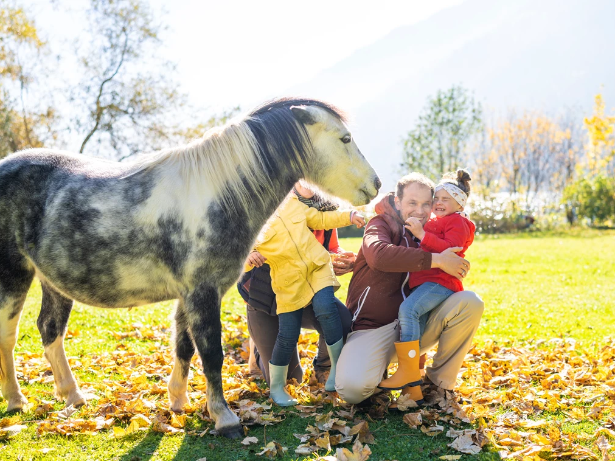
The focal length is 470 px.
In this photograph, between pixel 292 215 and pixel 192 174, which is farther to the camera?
pixel 292 215

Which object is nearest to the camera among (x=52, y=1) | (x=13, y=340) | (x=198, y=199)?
(x=198, y=199)

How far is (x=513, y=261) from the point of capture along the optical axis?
559 inches

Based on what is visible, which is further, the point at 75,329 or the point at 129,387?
the point at 75,329

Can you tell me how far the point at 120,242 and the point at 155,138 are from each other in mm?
15776

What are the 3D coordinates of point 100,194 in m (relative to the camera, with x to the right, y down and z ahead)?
(-1.44, -0.25, 3.28)

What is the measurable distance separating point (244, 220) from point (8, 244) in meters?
1.85

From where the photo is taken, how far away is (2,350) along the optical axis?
375 centimetres

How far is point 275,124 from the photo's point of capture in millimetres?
3320

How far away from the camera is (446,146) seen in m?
32.8

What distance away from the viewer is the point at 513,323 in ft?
24.0

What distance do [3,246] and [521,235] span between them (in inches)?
979

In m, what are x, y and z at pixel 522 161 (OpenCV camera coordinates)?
(18.87, -6.08, 41.89)

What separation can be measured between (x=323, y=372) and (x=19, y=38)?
17156 millimetres

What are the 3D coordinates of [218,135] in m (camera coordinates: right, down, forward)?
(-0.63, -0.67, 3.34)

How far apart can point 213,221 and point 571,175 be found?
45133mm

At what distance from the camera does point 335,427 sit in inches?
134

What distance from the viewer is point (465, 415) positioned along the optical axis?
11.7ft

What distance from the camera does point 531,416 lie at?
3744mm

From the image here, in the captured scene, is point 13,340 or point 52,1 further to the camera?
point 52,1

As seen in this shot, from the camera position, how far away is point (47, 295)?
4016 mm

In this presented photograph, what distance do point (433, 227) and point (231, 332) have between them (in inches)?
140

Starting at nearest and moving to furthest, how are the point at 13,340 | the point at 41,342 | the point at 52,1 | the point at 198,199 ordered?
1. the point at 198,199
2. the point at 13,340
3. the point at 41,342
4. the point at 52,1
